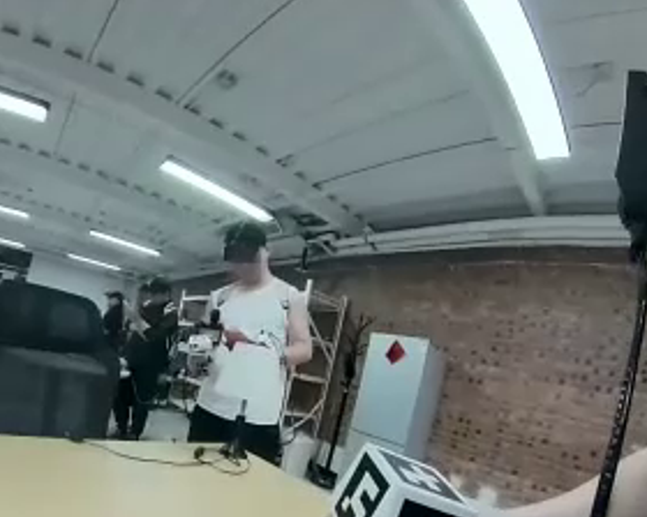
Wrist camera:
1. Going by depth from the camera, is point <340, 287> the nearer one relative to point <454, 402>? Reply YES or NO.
NO.
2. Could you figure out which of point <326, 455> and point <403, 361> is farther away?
Point <326, 455>.
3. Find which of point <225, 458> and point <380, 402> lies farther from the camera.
Point <380, 402>.
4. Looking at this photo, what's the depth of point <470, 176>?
About 10.2 ft.
